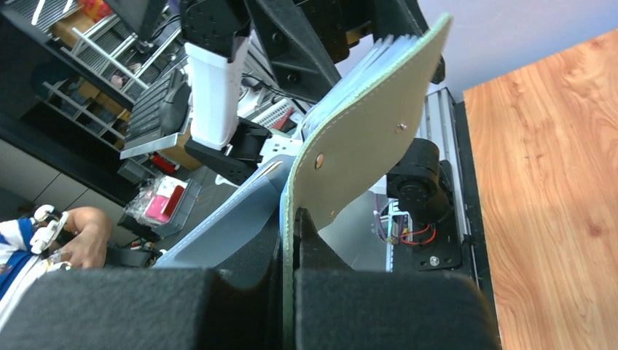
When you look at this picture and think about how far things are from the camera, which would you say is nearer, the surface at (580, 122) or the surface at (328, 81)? the surface at (328, 81)
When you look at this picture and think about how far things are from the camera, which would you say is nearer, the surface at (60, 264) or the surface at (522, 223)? the surface at (522, 223)
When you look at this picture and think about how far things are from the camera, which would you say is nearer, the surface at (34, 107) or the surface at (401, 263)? the surface at (401, 263)
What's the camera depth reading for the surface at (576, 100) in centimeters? 46.5 cm
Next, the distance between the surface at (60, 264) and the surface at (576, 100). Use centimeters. 119.3 cm
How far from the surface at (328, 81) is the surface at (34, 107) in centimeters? 490.8 cm
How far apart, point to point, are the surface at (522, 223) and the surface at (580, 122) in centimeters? 17.6 cm
